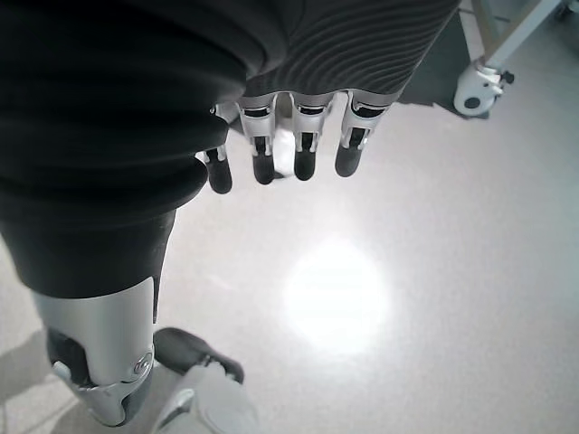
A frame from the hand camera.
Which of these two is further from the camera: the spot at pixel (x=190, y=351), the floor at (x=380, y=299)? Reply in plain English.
The floor at (x=380, y=299), it's more distant.
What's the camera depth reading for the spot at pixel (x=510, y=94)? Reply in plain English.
The depth is 88.1 centimetres.
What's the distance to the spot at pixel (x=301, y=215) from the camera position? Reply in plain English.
That's 63.6 centimetres.
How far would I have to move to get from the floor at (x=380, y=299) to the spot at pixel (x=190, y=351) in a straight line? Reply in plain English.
Roughly 39.0 centimetres in a straight line.
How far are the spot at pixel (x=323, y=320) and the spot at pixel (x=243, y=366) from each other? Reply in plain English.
Roughly 17.6 centimetres in a straight line.
